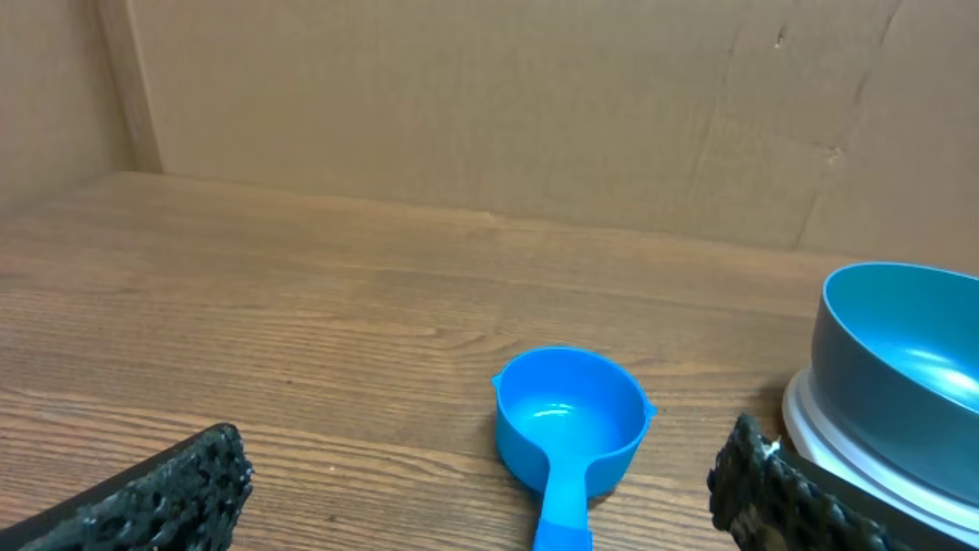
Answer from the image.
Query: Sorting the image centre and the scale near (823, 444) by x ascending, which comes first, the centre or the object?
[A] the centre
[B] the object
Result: [A]
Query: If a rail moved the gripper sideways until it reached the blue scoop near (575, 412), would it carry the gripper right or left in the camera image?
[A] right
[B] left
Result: [A]
